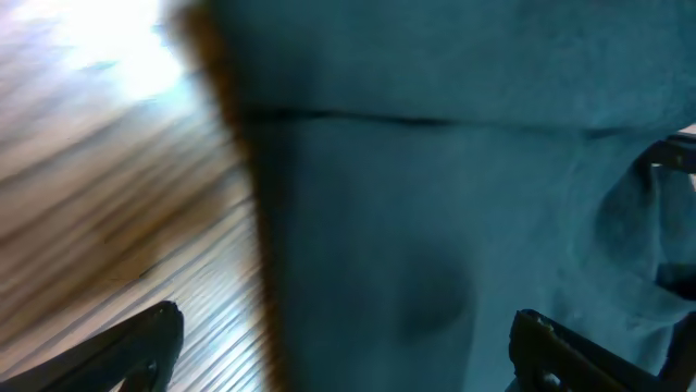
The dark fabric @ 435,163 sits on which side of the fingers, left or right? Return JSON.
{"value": "right"}
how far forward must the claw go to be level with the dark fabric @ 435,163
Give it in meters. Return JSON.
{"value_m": 0.078}
